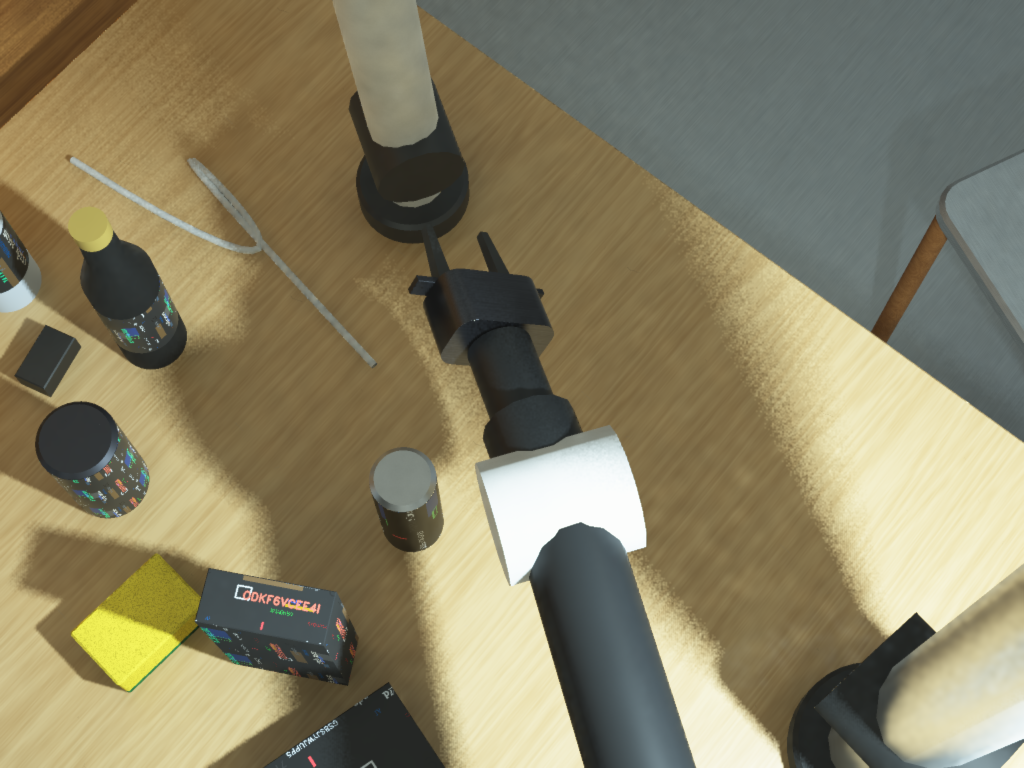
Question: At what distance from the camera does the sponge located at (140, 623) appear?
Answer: The sponge located at (140, 623) sits about 1.28 metres away.

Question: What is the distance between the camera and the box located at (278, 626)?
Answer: The depth is 1.15 metres.

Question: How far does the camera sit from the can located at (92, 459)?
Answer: That's 1.25 metres.

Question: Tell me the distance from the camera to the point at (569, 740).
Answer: Estimated at 1.29 metres.

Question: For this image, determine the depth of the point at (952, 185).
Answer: Depth: 1.95 metres.

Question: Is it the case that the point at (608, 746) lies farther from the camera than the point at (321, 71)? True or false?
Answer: false

